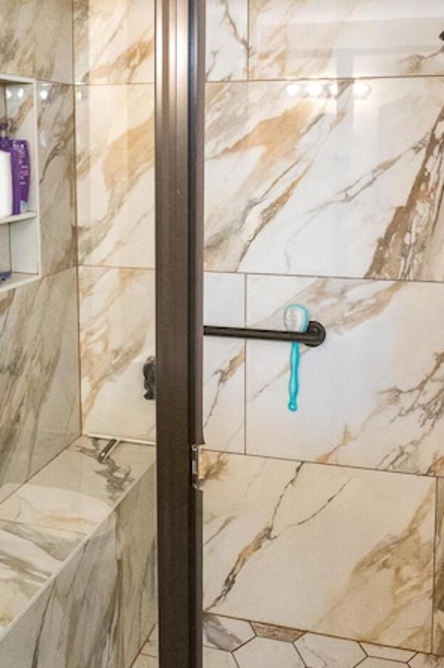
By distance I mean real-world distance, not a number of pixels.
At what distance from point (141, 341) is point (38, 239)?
1.18ft

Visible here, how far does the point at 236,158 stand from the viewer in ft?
7.37

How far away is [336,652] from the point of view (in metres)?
2.47

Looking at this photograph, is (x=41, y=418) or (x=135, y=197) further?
(x=41, y=418)

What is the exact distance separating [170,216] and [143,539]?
57 centimetres

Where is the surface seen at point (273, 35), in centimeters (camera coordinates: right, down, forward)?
(15, -84, 214)

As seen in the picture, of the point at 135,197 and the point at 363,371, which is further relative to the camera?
the point at 363,371

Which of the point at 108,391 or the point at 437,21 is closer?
the point at 108,391

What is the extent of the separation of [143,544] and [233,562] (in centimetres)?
121

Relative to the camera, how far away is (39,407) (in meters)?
1.60

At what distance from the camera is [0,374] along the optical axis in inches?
65.1

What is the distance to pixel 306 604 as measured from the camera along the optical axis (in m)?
2.52

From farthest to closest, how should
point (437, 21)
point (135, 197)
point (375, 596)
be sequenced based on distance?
point (375, 596)
point (437, 21)
point (135, 197)

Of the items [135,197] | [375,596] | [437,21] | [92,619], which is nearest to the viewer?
[135,197]

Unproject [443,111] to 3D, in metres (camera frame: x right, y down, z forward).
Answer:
(0.59, -0.60, 2.09)

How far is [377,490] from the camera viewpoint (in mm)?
2368

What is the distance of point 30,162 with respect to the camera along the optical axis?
1.50m

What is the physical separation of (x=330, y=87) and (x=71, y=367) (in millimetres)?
1146

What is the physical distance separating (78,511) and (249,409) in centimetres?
94

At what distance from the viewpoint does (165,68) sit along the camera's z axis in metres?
1.14

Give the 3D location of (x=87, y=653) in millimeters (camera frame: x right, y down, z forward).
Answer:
(-260, 602, 1573)

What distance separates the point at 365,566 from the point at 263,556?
30cm

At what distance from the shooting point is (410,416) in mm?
2305
